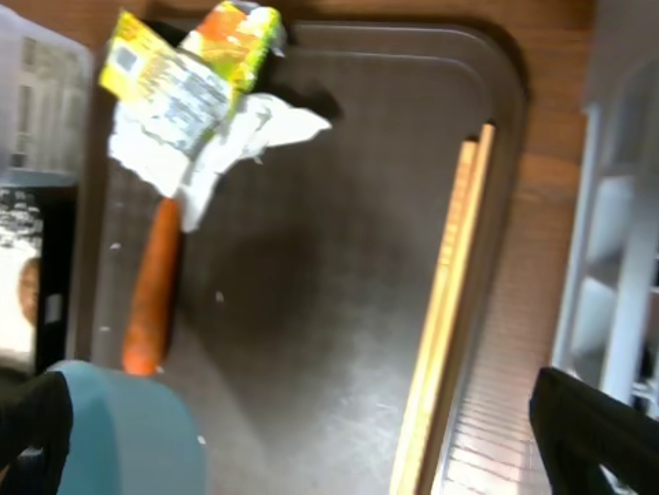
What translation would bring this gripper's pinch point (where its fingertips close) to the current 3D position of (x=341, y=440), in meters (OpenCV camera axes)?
(0.013, 0.092, 0.198)

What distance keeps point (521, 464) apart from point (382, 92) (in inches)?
8.78

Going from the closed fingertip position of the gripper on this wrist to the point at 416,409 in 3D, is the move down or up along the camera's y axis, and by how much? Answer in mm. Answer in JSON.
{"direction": "down", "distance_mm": 63}

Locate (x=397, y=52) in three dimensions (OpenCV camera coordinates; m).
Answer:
(0.039, -0.113, 0.260)

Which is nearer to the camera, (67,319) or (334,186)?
(334,186)

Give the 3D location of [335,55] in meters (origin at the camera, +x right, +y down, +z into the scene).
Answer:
(0.004, -0.118, 0.273)

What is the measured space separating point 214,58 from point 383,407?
24.3cm

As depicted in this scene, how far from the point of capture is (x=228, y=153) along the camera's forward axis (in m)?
0.28

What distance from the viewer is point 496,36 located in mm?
244

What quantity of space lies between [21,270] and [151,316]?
5.79 inches

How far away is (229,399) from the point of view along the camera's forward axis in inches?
12.57

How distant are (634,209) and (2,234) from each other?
0.47m

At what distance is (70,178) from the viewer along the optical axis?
0.34 meters

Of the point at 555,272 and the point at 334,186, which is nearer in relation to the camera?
the point at 555,272

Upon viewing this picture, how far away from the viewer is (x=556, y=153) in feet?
0.79

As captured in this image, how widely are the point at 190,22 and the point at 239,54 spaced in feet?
0.23

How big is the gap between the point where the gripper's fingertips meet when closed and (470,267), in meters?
0.18

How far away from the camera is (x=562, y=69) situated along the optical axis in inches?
9.28

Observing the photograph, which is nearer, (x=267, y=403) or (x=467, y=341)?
(x=467, y=341)

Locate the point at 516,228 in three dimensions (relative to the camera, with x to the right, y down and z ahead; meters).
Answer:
(0.102, -0.010, 0.249)

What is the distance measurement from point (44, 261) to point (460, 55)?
32.7cm

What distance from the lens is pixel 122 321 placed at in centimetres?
34.8

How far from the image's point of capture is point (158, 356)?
31.9 centimetres

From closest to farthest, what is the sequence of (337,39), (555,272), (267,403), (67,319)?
(555,272), (337,39), (267,403), (67,319)

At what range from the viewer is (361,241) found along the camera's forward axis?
0.28 m

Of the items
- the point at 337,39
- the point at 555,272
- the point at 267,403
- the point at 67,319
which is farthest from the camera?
the point at 67,319

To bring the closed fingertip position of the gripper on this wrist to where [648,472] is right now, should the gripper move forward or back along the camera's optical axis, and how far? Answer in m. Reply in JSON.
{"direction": "back", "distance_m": 0.035}
